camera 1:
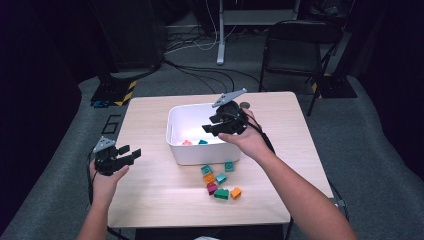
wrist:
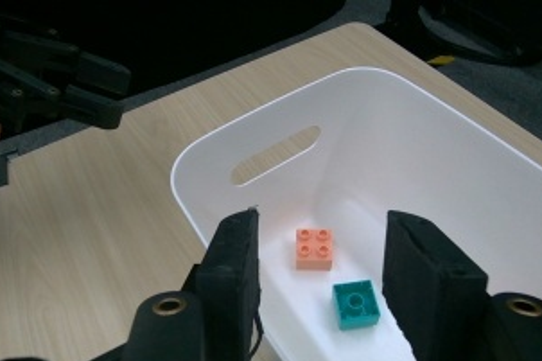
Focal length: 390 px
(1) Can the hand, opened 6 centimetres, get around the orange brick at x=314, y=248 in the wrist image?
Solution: Yep
